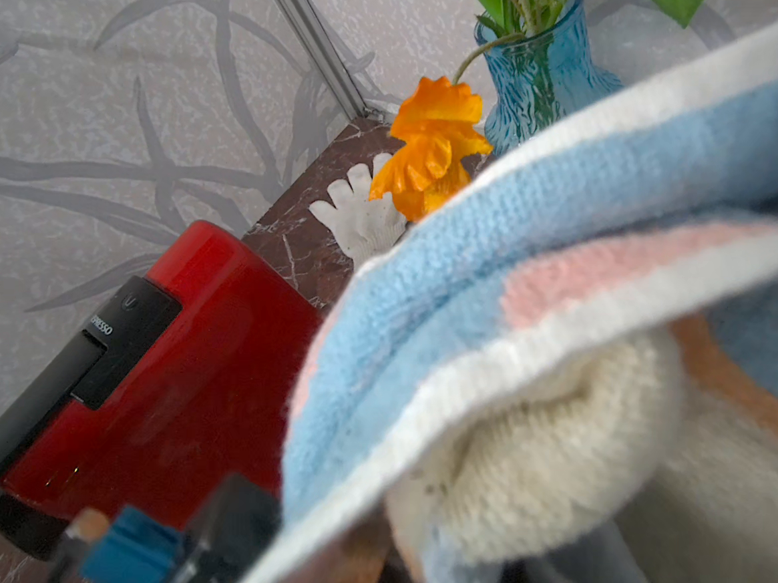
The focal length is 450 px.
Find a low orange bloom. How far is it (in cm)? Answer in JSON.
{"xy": [425, 175], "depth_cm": 18.7}
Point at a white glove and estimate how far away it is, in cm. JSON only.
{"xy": [367, 225], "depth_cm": 57.1}
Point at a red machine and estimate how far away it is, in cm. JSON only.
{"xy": [153, 409], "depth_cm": 28.7}
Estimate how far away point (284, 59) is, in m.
0.697
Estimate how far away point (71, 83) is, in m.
0.532
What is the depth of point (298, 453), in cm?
6.6
